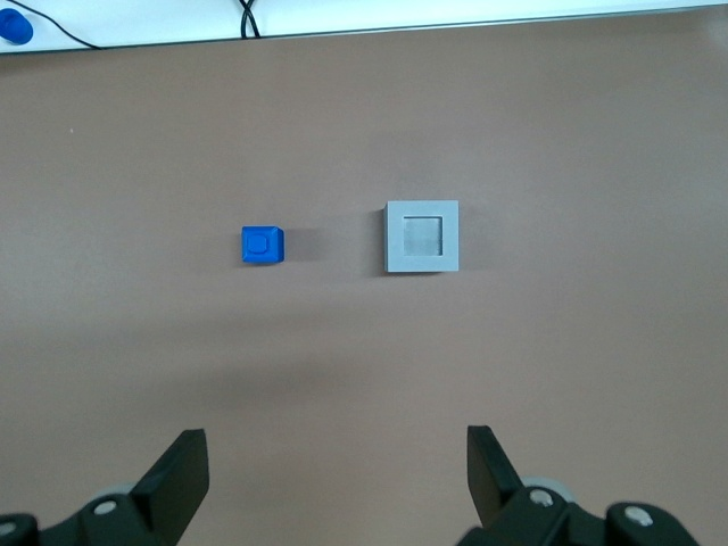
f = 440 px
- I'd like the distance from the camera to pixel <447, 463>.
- Roughly 64.1 cm.
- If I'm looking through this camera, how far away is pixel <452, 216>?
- Roughly 55.6 cm.
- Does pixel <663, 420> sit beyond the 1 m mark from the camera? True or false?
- False.
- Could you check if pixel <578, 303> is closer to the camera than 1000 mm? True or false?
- True.
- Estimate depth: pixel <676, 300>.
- Roughly 64.4 cm.
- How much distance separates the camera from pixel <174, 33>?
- Roughly 61.2 cm.
